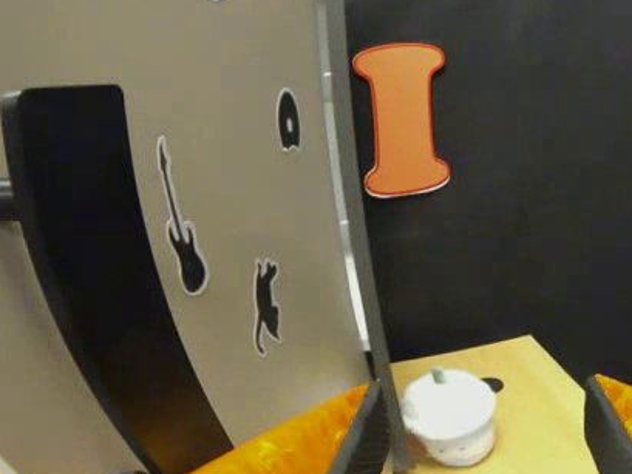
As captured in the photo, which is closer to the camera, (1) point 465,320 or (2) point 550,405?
(2) point 550,405

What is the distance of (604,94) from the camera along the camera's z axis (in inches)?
13.48

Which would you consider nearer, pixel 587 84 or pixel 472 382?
pixel 472 382

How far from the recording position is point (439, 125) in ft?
1.18

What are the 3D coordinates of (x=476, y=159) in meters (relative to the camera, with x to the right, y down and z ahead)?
(0.125, -0.068, 0.367)

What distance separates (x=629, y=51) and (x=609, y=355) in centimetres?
34.6

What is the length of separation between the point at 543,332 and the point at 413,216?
0.18 metres

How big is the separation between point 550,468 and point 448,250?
0.21 metres

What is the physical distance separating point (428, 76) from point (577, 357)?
0.34 m

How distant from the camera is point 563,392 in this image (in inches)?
12.09

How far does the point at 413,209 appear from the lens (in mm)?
380

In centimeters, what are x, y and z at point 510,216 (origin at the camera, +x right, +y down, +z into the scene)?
(15.9, -1.7, 38.2)

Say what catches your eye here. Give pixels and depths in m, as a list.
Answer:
- small white round lidded jar [448, 416]: 0.245 m

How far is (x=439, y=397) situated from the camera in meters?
0.25

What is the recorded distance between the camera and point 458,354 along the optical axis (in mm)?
404

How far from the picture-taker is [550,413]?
0.29 meters

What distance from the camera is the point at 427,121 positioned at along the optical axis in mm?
355

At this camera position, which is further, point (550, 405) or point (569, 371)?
point (569, 371)
